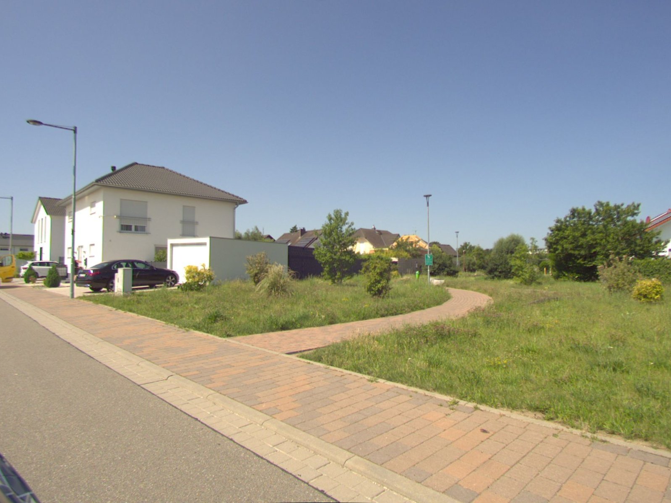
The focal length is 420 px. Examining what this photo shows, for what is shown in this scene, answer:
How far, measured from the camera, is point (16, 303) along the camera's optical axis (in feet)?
48.5

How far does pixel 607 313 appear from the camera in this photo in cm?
1015

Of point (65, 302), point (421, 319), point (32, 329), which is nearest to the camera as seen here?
point (32, 329)

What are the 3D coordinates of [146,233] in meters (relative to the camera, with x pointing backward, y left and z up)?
(-26.28, 12.01, 1.13)

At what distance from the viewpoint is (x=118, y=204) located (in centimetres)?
2512

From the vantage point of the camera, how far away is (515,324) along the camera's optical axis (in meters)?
8.39

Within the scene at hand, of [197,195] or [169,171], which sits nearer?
[197,195]

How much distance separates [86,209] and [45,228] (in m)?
15.3

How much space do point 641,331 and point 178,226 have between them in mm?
25709

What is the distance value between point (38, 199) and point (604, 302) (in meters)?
45.5

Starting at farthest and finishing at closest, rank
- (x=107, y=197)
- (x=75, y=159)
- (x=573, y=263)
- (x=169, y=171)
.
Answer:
(x=573, y=263)
(x=169, y=171)
(x=107, y=197)
(x=75, y=159)

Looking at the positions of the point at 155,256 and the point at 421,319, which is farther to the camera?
the point at 155,256

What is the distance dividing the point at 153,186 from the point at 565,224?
31.9m

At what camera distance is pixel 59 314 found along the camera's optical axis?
1122cm

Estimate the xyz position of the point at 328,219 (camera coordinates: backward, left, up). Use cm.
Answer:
(-2382, 41, 180)

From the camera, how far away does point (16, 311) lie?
1198 centimetres

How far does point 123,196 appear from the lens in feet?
82.9

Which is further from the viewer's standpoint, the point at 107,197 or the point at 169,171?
the point at 169,171

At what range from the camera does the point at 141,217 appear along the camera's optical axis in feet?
85.6

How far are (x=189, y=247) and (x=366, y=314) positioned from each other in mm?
14753

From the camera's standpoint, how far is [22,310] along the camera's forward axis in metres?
12.3

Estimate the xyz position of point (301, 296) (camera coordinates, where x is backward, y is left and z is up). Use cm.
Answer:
(-1535, 127, -159)

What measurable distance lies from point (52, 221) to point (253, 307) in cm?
3313
